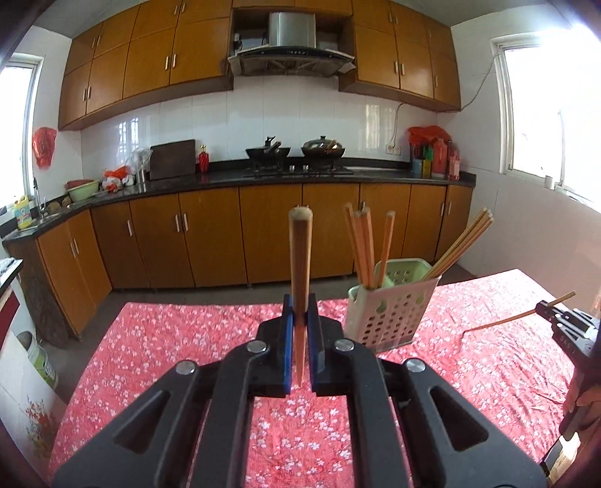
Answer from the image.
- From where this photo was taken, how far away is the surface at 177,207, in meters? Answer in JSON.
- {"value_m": 1.261}
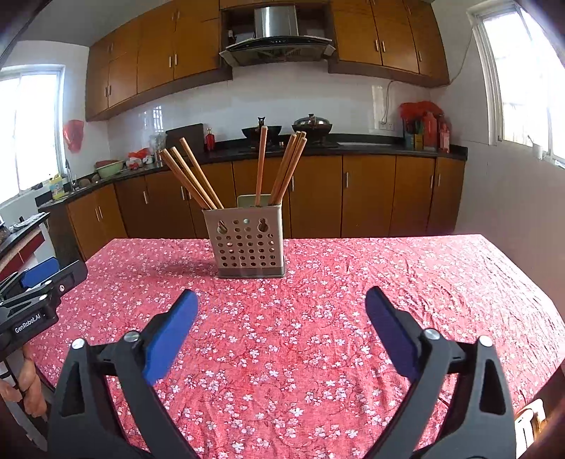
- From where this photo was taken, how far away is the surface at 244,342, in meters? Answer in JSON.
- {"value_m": 0.269}
